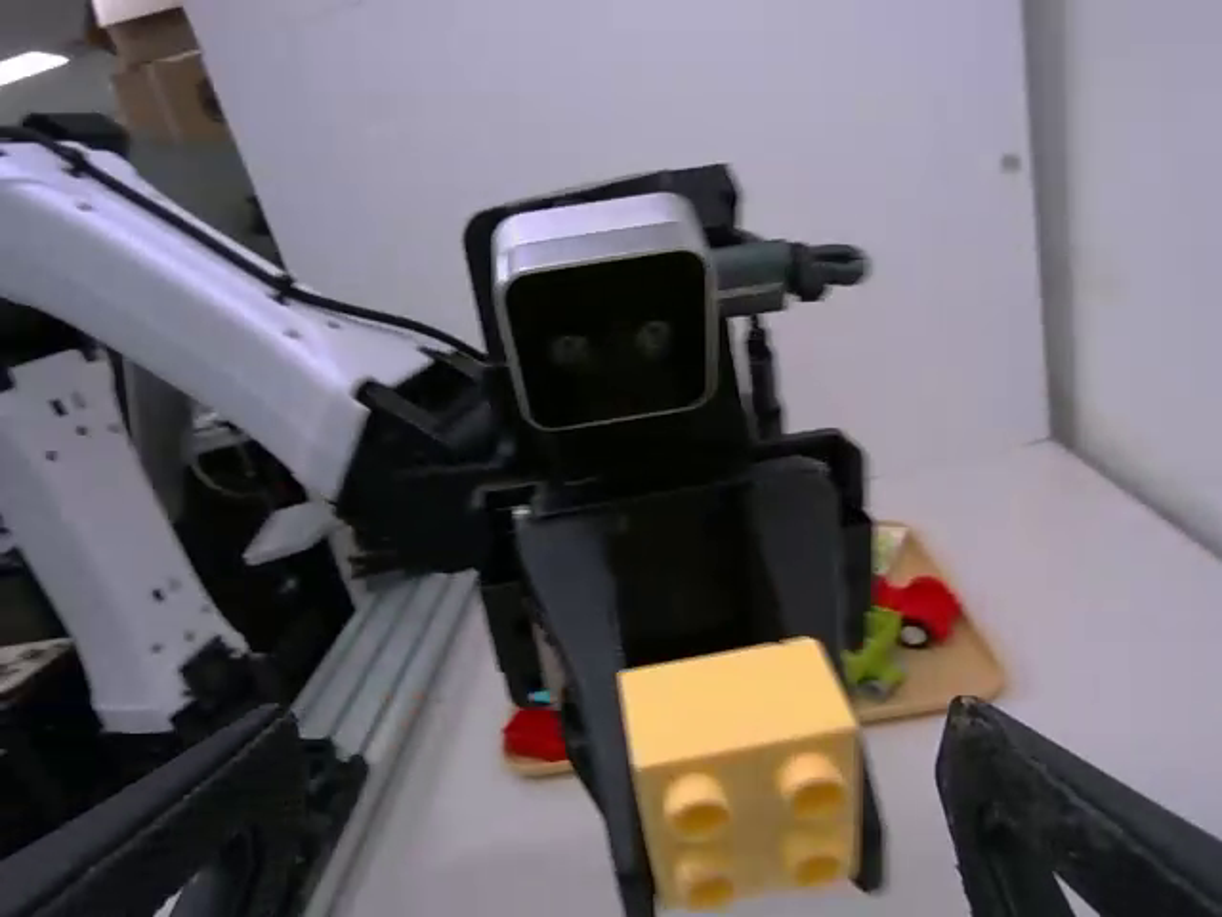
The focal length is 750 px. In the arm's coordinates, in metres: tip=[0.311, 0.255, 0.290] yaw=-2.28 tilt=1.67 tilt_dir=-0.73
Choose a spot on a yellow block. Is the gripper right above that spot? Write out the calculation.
Yellow block: pixel (745, 765)
Going straight down, the gripper lands at: (643, 821)
Error right in the picture ≈ 0.015 m
Error up in the picture ≈ 0.005 m
Picture right, in the arm's axes = (cos(yaw), sin(yaw)) = (cos(-2.28), sin(-2.28)) = (-0.651, -0.759)
Picture up, in the arm's axes = (-sin(yaw), cos(yaw)) = (0.759, -0.651)
Move = error right * picture right + error up * picture up = 0.015 * (-0.651, -0.759) + 0.005 * (0.759, -0.651) = (-0.006, -0.015) m
New position = tip + move = (0.311, 0.255) + (-0.006, -0.015) = (0.305, 0.240) m
Length of the move = sqrt((-0.006)^2 + (-0.015)^2) = 0.016 m
Lined up (within 0.02 m)? 0.016 < 0.02, so yes
